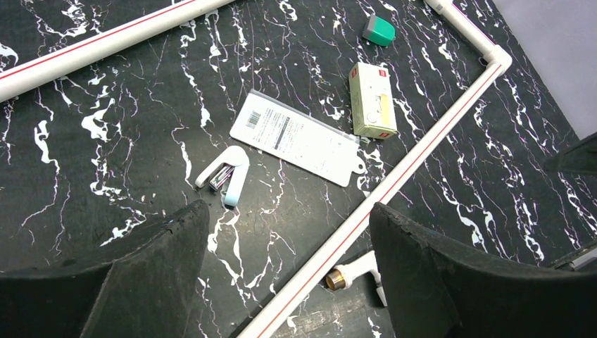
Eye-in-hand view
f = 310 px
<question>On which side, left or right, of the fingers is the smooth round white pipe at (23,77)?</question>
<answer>The smooth round white pipe at (23,77)? left.</answer>
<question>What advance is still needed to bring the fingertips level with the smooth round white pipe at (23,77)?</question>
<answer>206 millimetres forward.</answer>
